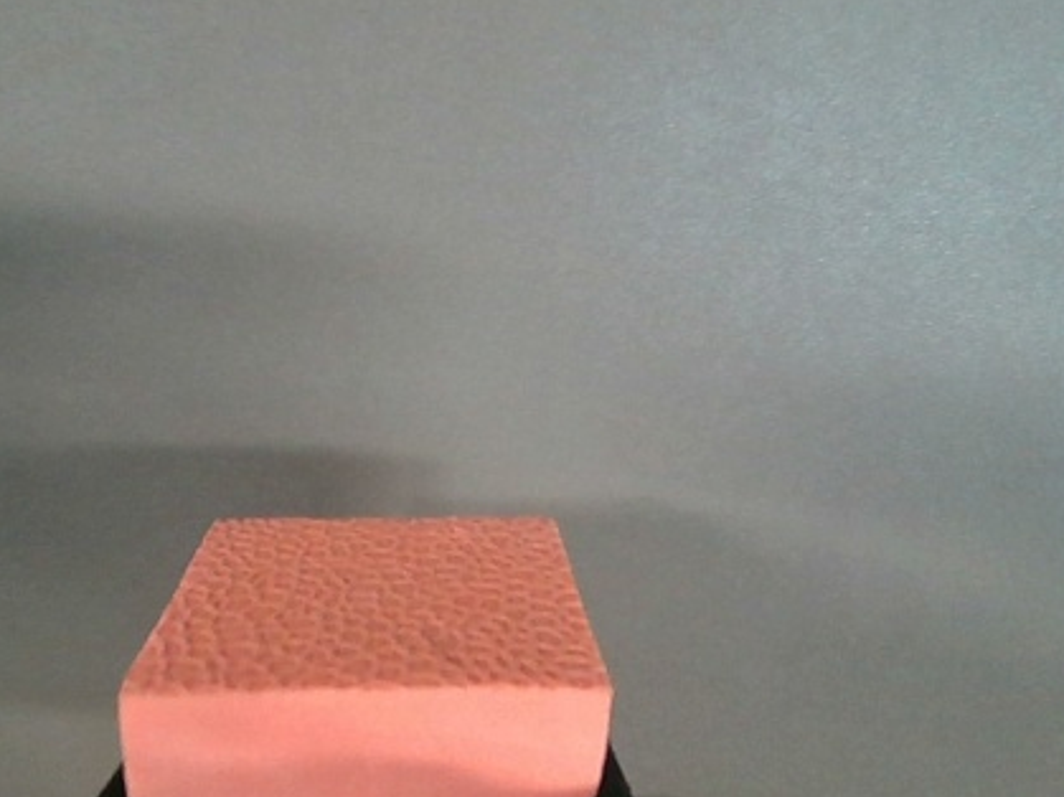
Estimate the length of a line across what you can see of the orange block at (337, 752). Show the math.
Actual size ≈ 5.9 cm
Edges: (123, 752), (603, 752)
Apparent size = 603 - 123 = 480 px
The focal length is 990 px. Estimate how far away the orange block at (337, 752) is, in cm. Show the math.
Depth = focal length * actual size / apparent size = 990 * 5.9 / 480 = 12.2 cm
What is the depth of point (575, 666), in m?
0.126
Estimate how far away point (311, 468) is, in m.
0.242
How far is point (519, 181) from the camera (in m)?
0.230
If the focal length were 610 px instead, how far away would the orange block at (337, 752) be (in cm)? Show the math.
Depth = focal length * actual size / apparent size = 610 * 5.9 / 480 = 7.5 cm
